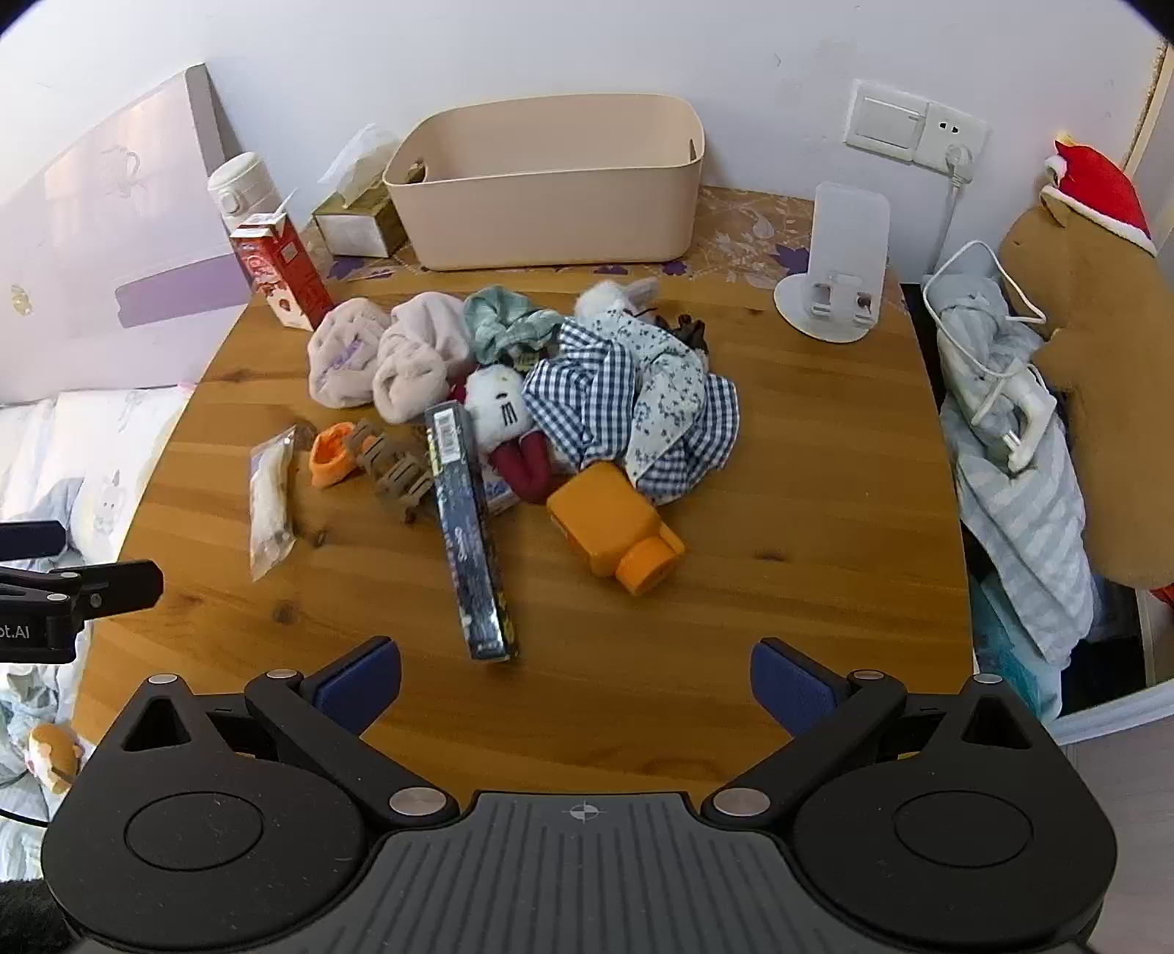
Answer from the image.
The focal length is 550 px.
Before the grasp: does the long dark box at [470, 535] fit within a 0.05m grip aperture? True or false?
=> true
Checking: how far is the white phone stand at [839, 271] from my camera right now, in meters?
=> 0.36m
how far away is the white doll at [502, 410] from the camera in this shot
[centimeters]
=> 33cm
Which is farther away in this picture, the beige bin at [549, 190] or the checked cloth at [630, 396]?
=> the beige bin
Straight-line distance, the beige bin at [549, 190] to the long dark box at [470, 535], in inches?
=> 11in
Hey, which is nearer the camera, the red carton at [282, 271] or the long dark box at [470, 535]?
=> the long dark box
